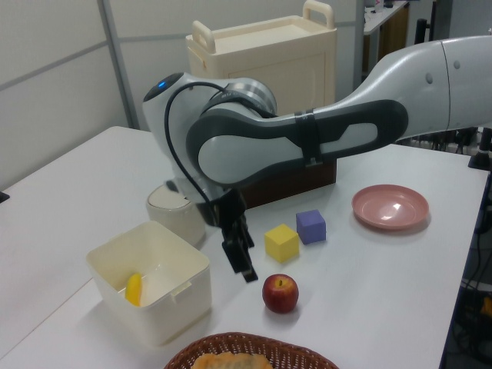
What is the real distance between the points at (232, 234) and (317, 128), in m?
0.27
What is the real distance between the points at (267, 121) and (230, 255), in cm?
25.2
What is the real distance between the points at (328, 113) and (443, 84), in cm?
13.4
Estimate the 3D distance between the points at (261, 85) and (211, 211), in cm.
20.3
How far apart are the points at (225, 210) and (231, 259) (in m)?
0.08
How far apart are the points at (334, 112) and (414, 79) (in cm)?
10.0
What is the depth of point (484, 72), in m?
0.52
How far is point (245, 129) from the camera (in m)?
0.54
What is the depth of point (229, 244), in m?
0.71
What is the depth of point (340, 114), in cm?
52.6
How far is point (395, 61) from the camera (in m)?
0.56
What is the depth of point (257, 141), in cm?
53.8
